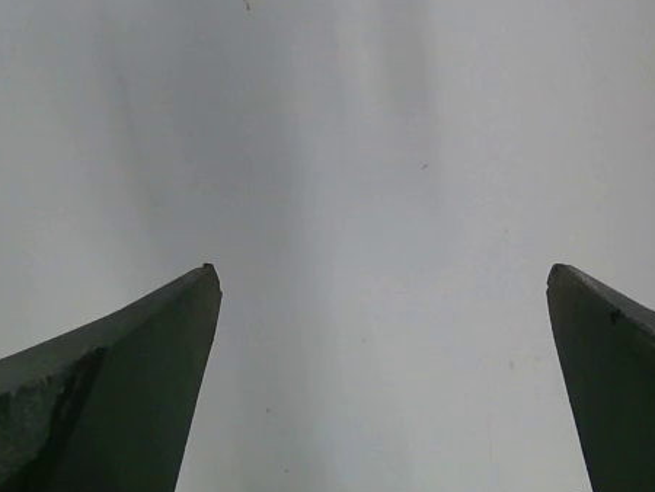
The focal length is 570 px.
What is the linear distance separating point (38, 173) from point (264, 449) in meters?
0.19

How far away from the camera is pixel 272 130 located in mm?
281

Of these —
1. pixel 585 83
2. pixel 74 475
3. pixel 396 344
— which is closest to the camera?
pixel 74 475

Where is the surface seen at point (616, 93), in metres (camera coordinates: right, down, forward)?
(0.148, -0.078, 0.272)

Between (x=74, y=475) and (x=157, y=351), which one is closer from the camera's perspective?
(x=74, y=475)

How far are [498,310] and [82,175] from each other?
225 mm

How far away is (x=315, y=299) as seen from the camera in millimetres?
305

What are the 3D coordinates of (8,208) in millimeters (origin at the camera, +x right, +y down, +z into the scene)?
(-156, -19, 294)

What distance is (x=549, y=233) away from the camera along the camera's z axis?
0.29 meters

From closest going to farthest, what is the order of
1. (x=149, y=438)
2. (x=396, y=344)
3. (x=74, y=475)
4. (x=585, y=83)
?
(x=74, y=475) < (x=149, y=438) < (x=585, y=83) < (x=396, y=344)

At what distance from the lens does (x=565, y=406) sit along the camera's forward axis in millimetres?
322

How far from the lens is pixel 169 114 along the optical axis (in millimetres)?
280

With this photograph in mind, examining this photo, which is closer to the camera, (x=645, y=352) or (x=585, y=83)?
(x=645, y=352)

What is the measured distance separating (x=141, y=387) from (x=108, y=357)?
15mm

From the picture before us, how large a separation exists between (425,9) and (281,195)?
0.379ft

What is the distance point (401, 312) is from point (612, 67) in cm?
16.7

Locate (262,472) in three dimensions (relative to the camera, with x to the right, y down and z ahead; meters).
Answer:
(-0.036, 0.127, 0.334)

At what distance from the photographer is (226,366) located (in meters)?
0.32

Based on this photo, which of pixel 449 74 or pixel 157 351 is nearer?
pixel 157 351

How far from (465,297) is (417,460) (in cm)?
10.2

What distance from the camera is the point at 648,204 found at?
0.29 metres

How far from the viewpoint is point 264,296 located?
0.30m

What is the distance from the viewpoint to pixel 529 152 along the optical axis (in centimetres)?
28.1
